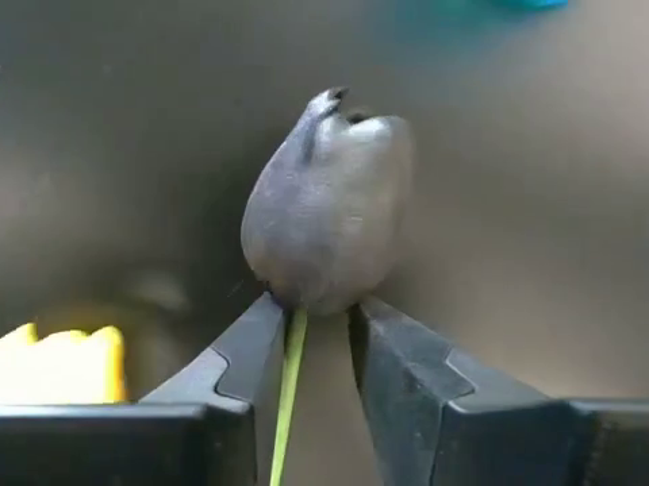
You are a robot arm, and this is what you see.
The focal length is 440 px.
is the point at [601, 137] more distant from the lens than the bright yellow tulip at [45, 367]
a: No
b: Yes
b
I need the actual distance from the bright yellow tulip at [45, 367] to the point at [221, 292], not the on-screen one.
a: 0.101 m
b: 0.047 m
b
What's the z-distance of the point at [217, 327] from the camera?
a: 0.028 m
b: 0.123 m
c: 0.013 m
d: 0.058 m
b
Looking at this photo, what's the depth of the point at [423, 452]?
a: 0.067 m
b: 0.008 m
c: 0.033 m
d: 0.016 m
a
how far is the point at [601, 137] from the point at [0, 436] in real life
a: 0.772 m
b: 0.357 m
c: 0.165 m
c
